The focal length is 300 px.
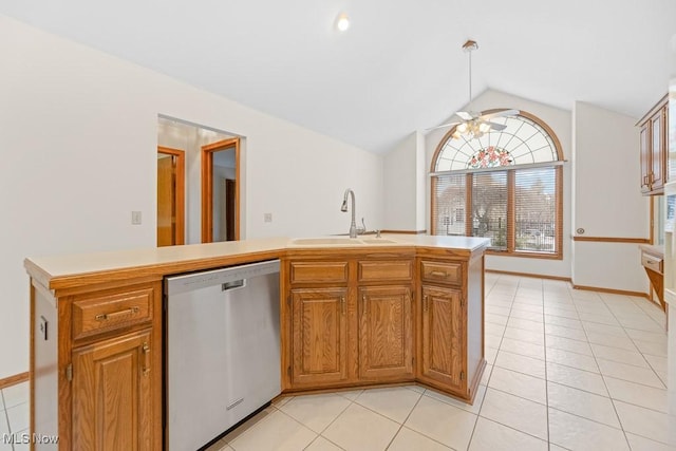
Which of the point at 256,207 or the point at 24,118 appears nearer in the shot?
the point at 24,118

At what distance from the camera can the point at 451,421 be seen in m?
1.63

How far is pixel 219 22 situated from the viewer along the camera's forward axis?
238cm

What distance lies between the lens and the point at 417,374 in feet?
6.36

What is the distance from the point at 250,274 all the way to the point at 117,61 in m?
2.15

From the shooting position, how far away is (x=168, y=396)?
125cm

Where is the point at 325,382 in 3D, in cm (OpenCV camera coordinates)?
(-8, 98, 184)

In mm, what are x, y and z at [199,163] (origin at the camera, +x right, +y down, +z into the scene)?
(-1969, -884, 4184)

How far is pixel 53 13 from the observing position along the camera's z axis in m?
1.92

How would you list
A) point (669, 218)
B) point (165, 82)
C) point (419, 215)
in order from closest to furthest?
1. point (669, 218)
2. point (165, 82)
3. point (419, 215)

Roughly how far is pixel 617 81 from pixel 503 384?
152 inches

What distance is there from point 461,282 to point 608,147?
14.5ft

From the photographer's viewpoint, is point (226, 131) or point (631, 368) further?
point (226, 131)

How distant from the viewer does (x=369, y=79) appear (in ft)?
12.5

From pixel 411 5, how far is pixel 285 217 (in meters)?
2.72

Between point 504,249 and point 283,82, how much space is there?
4.94 m

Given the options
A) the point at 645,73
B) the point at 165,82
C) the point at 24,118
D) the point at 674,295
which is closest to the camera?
the point at 674,295

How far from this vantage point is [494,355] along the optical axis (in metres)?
2.44

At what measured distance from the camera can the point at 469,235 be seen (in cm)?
595

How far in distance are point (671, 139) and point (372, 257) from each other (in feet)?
4.65

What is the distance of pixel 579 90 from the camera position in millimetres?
4113

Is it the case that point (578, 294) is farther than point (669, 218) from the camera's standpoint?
Yes

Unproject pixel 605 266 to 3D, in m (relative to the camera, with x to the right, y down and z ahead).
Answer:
(3.97, 0.61, 4.38)
